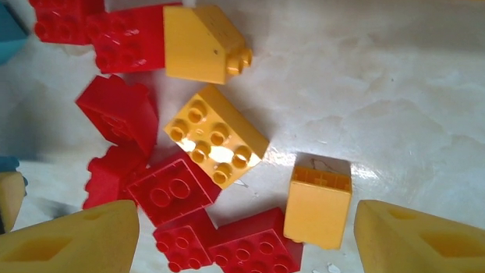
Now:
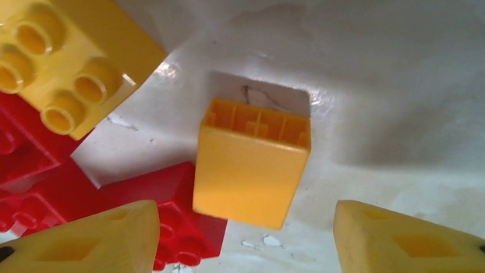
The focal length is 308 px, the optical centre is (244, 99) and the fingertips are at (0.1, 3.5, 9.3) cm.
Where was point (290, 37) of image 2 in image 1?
[335, 132]
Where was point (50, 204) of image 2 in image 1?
[195, 233]
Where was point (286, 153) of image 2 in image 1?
[338, 195]
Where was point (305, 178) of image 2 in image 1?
[350, 215]
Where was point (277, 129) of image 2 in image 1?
[332, 182]
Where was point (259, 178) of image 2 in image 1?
[323, 211]
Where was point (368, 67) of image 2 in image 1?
[379, 146]
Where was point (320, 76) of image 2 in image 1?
[354, 152]
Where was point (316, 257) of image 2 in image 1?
out of view
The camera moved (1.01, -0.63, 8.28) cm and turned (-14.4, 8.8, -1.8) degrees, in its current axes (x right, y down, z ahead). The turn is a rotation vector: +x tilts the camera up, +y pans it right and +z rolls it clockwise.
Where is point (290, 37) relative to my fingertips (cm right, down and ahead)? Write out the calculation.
Match in image 1: (335, 132)
Lens distortion: small
Corrected for the turn = (335, 132) rotated by (14.4, -8.8, 1.8) degrees = (286, 56)
Disparity in y = 56 - 37 = 19 px
Pixels from centre = 56 - 99 = -43 px
Depth = (focal length * move down - pixels from centre * move ahead) / disparity = (308 * (-0.63) - (-43) * 8.28) / 19 = (-194.04 - (-356.04)) / 19 = 162 / 19 = 8.5 cm
Right of the camera = (x - centre x) * depth / focal length = (290 - 244) * 8.5 / 308 = 1.3 cm
Down from the camera = (y - centre y) * depth / focal length = (37 - 99) * 8.5 / 308 = -1.7 cm
From the fingertips = (right, down, depth) - fingertips = (1.3, -1.7, 8.5) - (0.1, 3.5, 9.3) = (1.2, -5.2, -0.8) cm
Between the fingers? no
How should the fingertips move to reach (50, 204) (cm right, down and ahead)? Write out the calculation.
Match in image 1: (195, 233)
Lens distortion: small
Corrected for the turn = (195, 233) rotated by (14.4, -8.8, 1.8) degrees = (147, 149)
Disparity in x = 147 - 50 = 97 px
Pixels from centre = 147 - 244 = -97 px
Depth = (focal length * move right - pixels from centre * move ahead) / disparity = (308 * 1.01 - (-97) * 8.28) / 97 = (311.08 - (-803.16)) / 97 = 1114.24 / 97 = 11.5 cm
Right of the camera ≈ -7.4 cm
Down from the camera ≈ 4.0 cm
From the fingertips = (right, down, depth) - fingertips = (-7.4, 4.0, 11.5) - (0.1, 3.5, 9.3) = (-7.5, 0.5, 2.2) cm
Between the fingers? no
